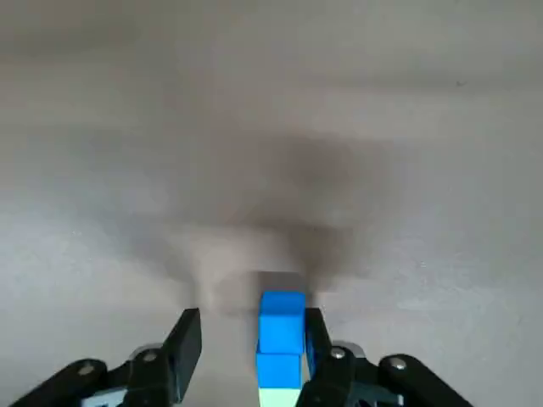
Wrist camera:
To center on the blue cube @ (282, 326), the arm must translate right.
